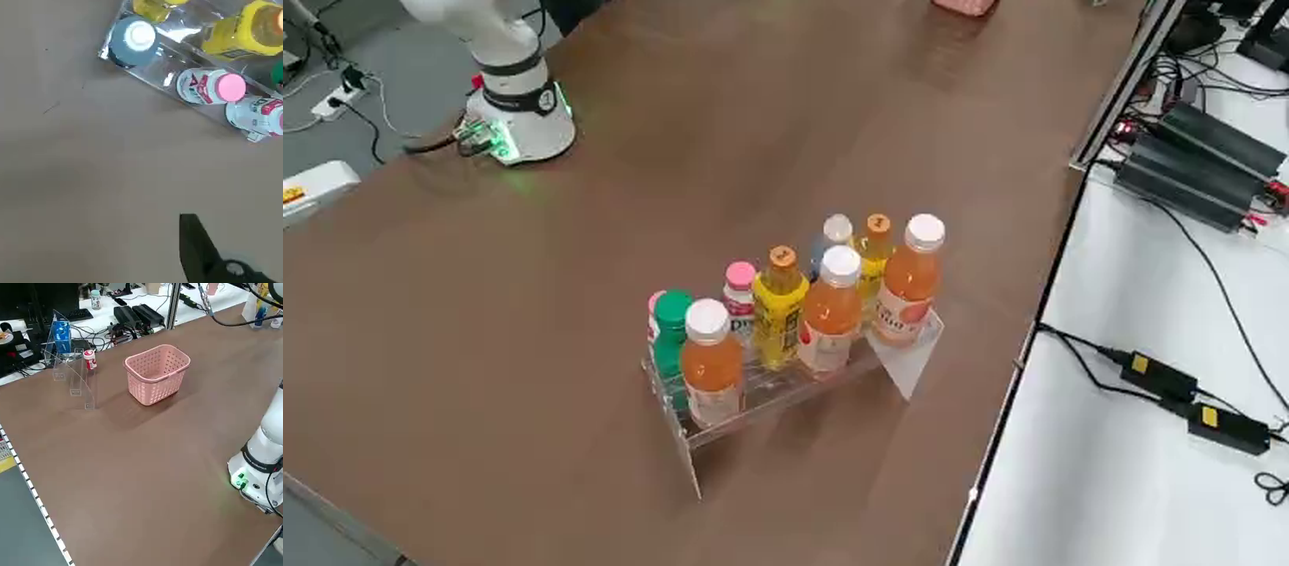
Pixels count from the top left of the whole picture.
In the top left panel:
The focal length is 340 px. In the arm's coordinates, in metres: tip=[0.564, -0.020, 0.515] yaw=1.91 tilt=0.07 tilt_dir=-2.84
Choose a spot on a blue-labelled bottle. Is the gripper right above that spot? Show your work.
Blue-labelled bottle: pixel (131, 41)
Going straight down, the gripper lands at: (99, 115)
Offset right in the image ≈ 0.047 m
Offset up in the image ≈ 0.117 m
Image right, in the arm's axes = (cos(yaw), sin(yaw)) = (cos(1.91), sin(1.91)) = (-0.333, 0.943)
Image up, in the arm's axes = (-sin(yaw), cos(yaw)) = (-0.943, -0.333)
Move = offset right × image right + offset up × image up = 0.047 × (-0.333, 0.943) + 0.117 × (-0.943, -0.333) = (-0.126, 0.005) m
Target = tip + move = (0.564, -0.020) + (-0.126, 0.005) = (0.438, -0.015) m
Distance to move = √((-0.126)² + 0.005²) = 0.126 m
Lined up (within 0.02 m)? 0.126 ≥ 0.02, so no
